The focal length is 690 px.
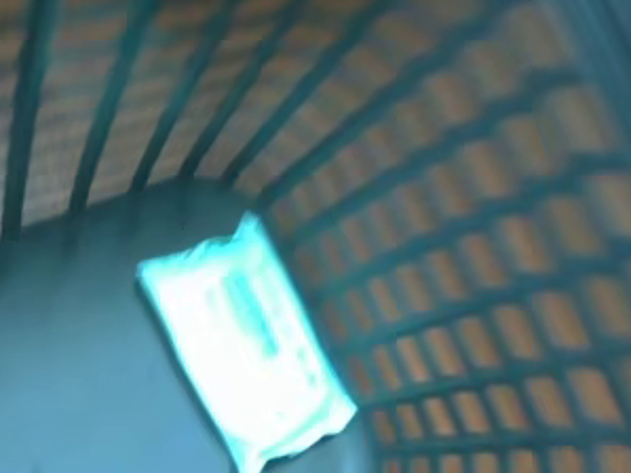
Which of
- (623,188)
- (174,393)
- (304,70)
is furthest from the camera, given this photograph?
(174,393)

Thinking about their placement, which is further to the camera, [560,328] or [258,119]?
[258,119]

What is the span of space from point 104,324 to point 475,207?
0.192 meters

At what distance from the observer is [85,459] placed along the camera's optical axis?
32.3 cm

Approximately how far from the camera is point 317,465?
0.377 metres

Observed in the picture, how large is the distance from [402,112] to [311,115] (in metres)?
0.051

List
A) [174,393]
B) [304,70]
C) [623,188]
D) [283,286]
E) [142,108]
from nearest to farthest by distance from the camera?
[623,188], [142,108], [304,70], [174,393], [283,286]

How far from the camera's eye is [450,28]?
0.287 metres

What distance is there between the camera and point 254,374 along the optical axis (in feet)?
1.181

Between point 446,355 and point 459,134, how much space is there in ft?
0.361

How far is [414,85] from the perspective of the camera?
1.015 ft

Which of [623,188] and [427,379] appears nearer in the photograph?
[623,188]

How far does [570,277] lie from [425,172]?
8.0 cm

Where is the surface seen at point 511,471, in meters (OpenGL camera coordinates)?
(0.091, -0.111, -0.321)

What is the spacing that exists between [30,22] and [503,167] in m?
0.190

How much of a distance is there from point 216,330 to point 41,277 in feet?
0.306

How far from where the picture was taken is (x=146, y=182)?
0.365m

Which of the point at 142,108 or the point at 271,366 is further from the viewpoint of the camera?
the point at 271,366

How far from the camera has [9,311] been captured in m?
0.325

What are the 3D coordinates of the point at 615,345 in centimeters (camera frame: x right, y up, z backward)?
(11.9, -4.4, -27.9)

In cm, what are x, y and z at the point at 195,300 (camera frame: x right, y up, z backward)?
(-6.5, -3.5, -36.0)

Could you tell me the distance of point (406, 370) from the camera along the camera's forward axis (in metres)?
0.363

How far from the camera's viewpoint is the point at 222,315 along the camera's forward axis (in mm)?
363
